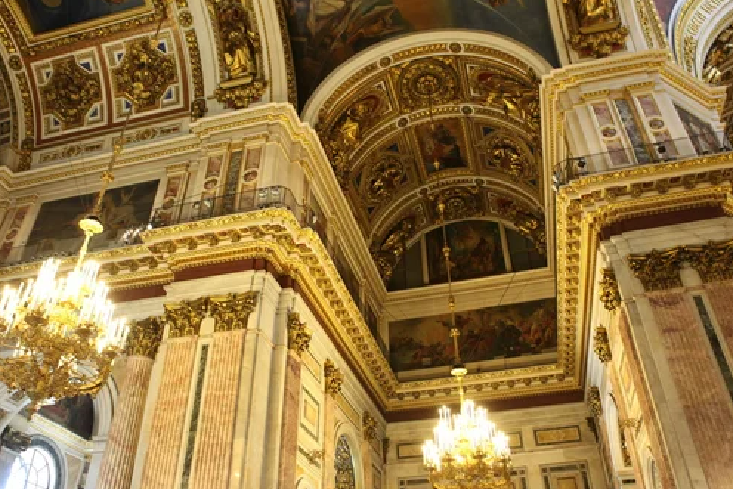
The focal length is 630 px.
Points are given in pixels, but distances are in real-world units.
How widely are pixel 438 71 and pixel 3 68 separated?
8.64 meters

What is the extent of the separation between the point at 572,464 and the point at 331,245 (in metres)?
6.73

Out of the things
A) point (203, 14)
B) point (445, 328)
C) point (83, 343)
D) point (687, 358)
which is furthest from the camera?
point (445, 328)

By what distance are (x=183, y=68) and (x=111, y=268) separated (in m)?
4.34

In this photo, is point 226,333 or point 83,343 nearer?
point 83,343

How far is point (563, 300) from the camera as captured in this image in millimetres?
11074

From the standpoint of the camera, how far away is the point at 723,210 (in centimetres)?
843

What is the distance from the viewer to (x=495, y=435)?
930cm

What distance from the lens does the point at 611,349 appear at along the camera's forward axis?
9.61 meters

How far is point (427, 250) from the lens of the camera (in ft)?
55.5

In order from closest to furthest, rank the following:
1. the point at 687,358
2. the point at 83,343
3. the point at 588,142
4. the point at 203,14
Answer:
the point at 83,343
the point at 687,358
the point at 588,142
the point at 203,14

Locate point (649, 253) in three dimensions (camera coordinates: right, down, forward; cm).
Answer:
(369, 12, 827)

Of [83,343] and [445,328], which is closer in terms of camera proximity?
[83,343]

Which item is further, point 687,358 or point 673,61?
point 673,61

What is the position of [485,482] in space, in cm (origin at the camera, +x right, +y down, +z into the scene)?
(161, 323, 861)

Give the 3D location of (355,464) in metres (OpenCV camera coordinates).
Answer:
(-0.21, 4.26, 12.28)

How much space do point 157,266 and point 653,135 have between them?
783 cm

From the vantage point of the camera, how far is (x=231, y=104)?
1154cm

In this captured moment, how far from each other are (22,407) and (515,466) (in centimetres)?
943

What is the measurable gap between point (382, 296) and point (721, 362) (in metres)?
9.37

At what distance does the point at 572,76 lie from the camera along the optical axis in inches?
416

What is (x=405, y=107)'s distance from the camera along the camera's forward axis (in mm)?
13855

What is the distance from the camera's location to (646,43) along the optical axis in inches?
425
